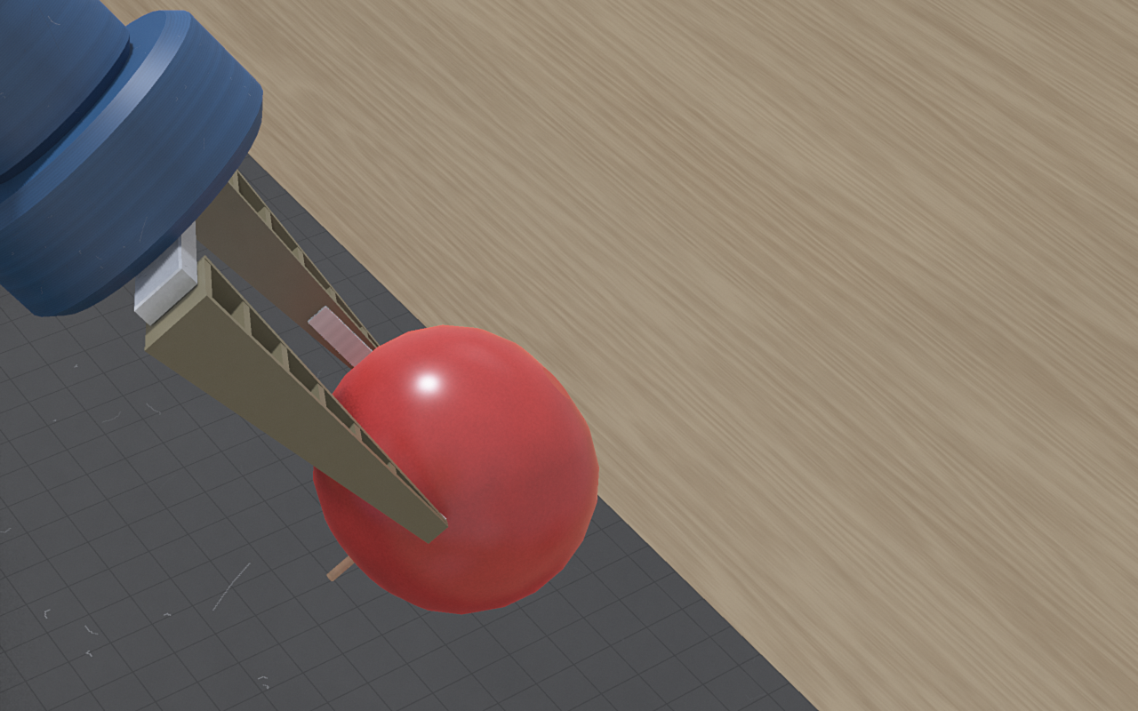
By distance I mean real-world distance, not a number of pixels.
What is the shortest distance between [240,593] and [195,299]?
0.323 m

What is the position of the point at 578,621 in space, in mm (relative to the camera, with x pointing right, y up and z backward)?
(3, -95, -820)

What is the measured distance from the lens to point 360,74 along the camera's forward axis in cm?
273.9

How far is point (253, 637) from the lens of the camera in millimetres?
805

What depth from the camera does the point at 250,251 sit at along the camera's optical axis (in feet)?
2.031

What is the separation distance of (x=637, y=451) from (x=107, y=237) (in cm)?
174.4

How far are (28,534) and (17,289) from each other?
307 millimetres

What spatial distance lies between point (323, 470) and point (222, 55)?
0.102 m

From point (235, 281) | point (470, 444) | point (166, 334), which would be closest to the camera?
point (166, 334)

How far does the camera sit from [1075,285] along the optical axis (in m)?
2.504

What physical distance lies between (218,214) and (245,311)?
0.086 metres

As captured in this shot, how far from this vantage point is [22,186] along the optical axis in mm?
528

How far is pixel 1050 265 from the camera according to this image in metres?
2.529

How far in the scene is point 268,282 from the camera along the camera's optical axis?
0.623 m

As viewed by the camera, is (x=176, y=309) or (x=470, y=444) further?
(x=470, y=444)

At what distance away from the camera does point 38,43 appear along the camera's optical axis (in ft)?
1.728

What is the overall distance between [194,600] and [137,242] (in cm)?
31.0

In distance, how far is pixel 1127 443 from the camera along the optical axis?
7.584 ft

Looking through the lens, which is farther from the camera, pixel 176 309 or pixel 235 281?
pixel 235 281

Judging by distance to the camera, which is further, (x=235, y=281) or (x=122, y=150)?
(x=235, y=281)

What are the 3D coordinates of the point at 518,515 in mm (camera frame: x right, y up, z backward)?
(-13, -40, -578)

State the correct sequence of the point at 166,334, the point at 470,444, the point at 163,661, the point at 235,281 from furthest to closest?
the point at 235,281
the point at 163,661
the point at 470,444
the point at 166,334

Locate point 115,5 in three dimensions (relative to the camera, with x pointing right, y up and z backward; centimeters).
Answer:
(-55.5, 42.8, -282.3)
